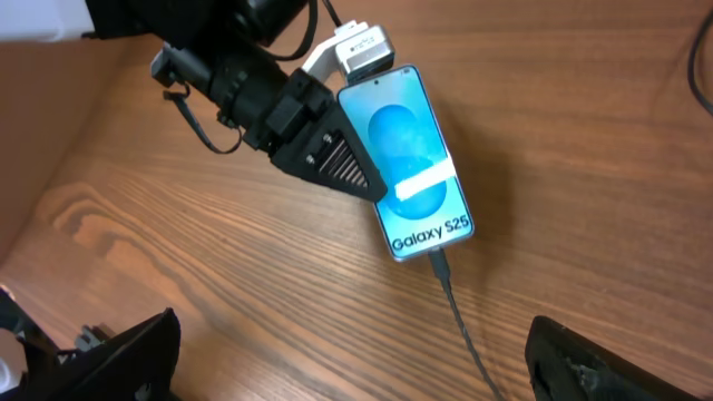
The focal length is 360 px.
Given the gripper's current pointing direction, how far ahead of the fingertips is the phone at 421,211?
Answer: 174 mm ahead.
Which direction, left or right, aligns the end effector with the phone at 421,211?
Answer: Hmm, right.
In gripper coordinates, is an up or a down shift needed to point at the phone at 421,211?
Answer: Move down.
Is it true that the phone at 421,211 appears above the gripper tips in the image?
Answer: Yes.
